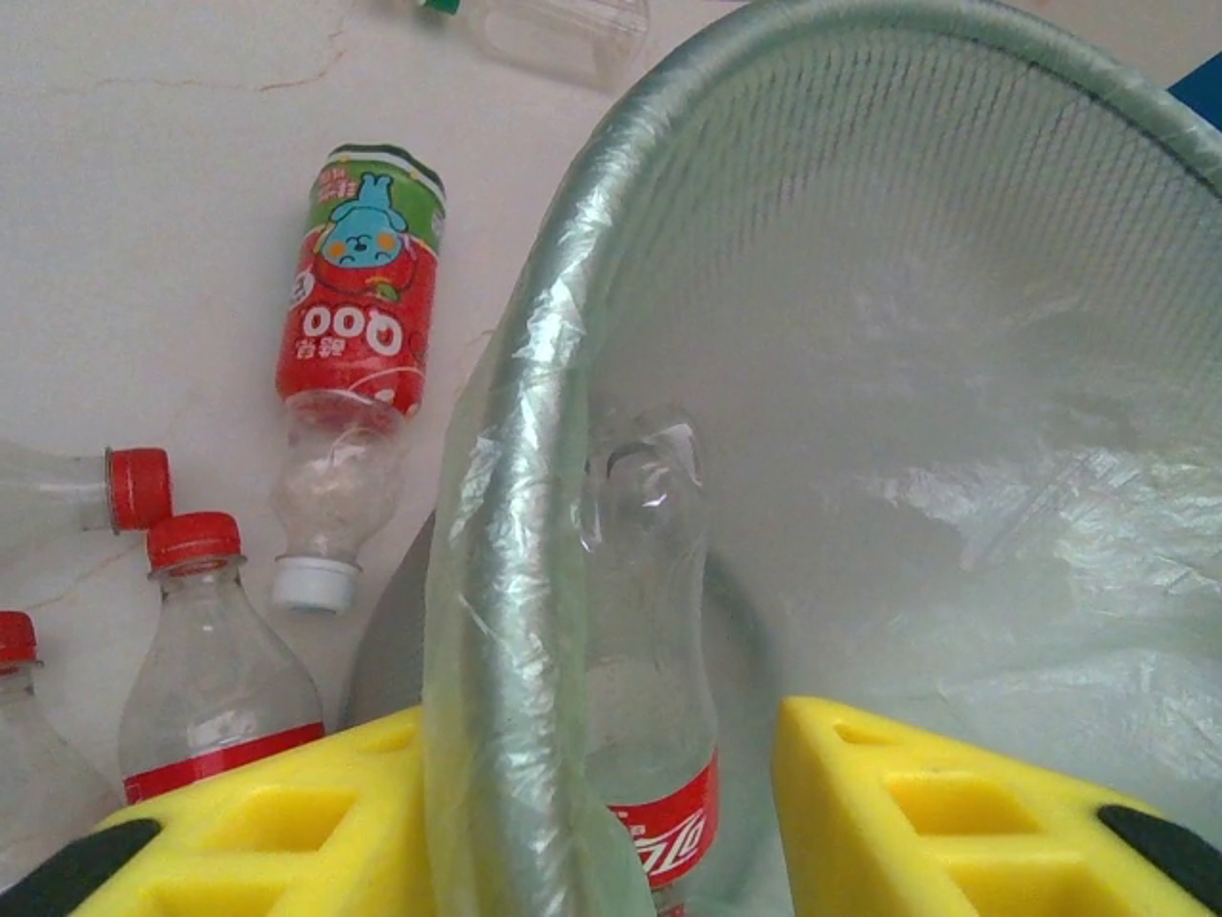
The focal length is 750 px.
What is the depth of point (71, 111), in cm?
33.9
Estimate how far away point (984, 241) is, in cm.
19.0
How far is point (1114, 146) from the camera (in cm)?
17.7
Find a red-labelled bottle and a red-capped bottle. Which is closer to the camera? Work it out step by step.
Red-labelled bottle: pixel (350, 373), depth ≈ 29.9 cm
Red-capped bottle: pixel (52, 495), depth ≈ 25.6 cm
Comparison: 25.6 < 29.9
Closer to the camera: red-capped bottle
